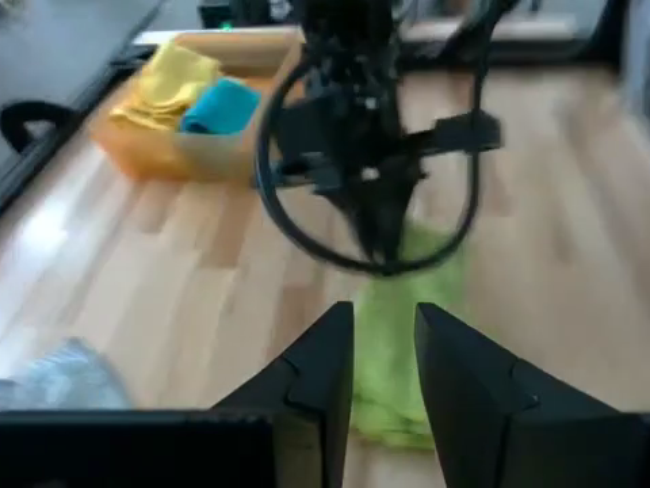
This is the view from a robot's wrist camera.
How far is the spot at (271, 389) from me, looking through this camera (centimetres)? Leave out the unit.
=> 6.3
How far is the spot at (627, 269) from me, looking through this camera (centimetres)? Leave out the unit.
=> 37.1
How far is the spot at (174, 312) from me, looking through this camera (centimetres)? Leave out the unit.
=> 39.2
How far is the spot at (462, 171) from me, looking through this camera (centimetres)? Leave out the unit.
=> 48.3
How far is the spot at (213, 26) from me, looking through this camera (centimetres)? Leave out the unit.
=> 215.5
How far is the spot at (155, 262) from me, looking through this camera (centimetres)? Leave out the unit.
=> 43.6
